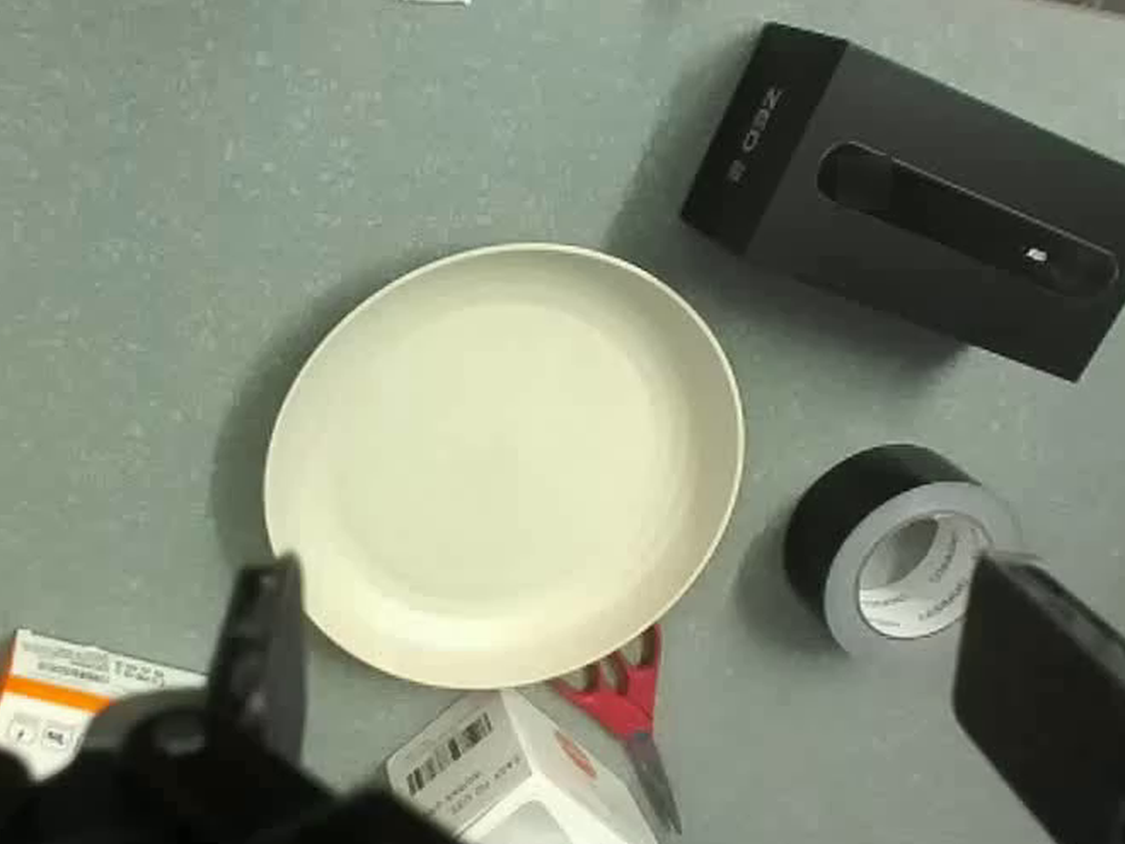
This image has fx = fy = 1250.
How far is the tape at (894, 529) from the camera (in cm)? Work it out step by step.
Real span ≈ 11.5 cm
Edge pixels: (835, 638), (950, 462)
Span in pixels = √((950 − 835)² + (638 − 462)²) = 210 px
Depth = focal length × real span ÷ span in pixels = 1250 × 11.5 ÷ 210 = 68.5 cm
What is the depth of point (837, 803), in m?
0.832
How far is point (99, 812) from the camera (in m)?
0.113
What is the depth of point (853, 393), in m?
0.695
